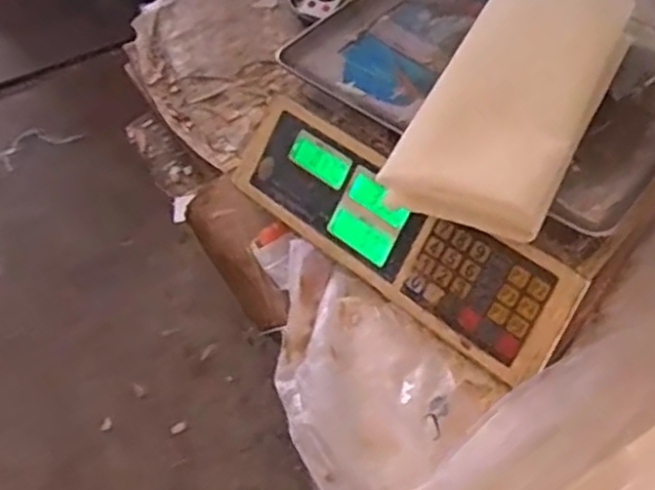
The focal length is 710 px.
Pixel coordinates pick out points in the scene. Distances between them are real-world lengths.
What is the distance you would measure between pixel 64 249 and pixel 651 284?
108.3 centimetres

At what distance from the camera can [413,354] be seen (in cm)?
54.1

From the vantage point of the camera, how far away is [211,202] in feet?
2.360

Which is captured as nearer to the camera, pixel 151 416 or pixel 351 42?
pixel 351 42

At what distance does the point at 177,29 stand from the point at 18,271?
0.617m

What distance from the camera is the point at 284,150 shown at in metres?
0.644

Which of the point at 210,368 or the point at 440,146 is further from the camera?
the point at 210,368

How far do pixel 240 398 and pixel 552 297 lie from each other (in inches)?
27.40

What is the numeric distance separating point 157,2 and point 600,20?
1.958ft

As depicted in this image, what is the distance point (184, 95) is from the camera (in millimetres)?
814

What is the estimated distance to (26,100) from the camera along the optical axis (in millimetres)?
1543

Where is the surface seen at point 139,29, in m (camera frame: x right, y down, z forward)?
(-0.228, -0.265, 0.889)

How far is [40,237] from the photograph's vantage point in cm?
137.3

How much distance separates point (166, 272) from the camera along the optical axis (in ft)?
4.185

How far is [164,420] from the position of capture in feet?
3.584

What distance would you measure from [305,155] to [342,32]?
0.389 ft

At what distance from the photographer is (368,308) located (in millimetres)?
581

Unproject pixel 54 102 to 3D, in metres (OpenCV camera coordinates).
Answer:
(-0.564, -0.302, 1.550)

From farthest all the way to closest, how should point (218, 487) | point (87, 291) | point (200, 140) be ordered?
point (87, 291) → point (218, 487) → point (200, 140)

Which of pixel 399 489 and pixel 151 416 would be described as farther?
pixel 151 416

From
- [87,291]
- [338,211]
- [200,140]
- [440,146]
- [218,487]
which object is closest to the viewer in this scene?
[440,146]

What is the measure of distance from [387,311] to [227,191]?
217mm

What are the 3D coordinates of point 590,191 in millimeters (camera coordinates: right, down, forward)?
(192, -39, 496)
